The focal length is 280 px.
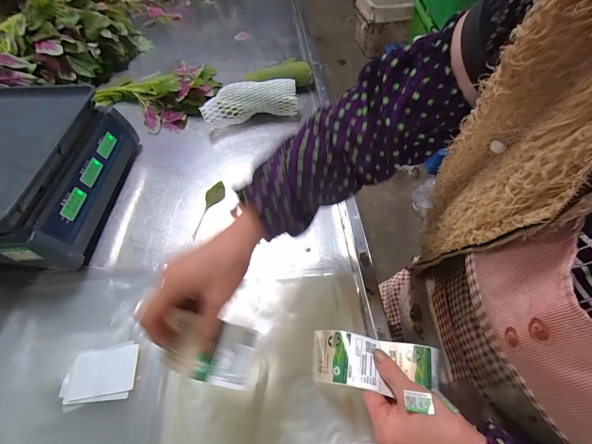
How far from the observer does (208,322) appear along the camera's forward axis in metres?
0.262

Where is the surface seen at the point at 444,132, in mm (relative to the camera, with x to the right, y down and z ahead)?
(143, -87, 274)

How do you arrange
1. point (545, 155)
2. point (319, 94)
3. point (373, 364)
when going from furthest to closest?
point (319, 94) → point (373, 364) → point (545, 155)

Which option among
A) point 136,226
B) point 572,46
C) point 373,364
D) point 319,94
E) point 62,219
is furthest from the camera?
point 319,94

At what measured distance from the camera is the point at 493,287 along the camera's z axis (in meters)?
0.233

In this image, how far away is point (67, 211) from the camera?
0.457m

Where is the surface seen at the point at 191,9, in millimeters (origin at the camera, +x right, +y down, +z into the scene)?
(-394, -805, 1069)

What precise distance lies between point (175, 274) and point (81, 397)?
273mm

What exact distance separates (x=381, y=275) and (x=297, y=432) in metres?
1.143

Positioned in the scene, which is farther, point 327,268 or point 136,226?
point 136,226

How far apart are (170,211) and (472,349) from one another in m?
0.518

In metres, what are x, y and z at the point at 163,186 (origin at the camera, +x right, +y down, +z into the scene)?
(-0.269, -0.071, 0.575)

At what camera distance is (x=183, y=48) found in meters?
0.891

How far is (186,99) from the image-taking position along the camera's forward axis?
675mm

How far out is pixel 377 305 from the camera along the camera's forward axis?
400 millimetres

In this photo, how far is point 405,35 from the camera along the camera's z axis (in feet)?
6.841

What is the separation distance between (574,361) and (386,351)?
19.1 centimetres

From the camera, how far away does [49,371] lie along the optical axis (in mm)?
395

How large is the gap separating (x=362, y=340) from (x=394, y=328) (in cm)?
24.8

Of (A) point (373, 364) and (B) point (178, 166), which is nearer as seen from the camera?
(A) point (373, 364)

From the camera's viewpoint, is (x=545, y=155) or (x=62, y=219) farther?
(x=62, y=219)

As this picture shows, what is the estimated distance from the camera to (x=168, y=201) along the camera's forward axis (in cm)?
54.9

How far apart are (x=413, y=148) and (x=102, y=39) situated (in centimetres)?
88.3
